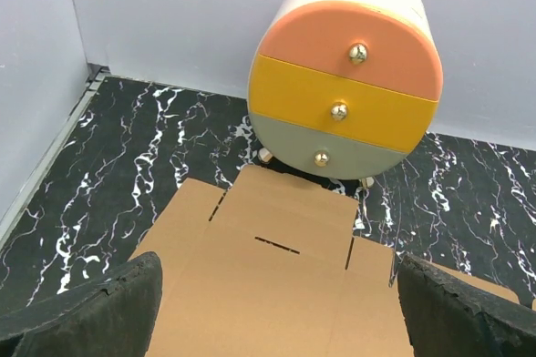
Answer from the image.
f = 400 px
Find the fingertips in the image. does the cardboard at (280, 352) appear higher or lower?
lower
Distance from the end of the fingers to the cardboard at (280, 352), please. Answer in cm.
28.9
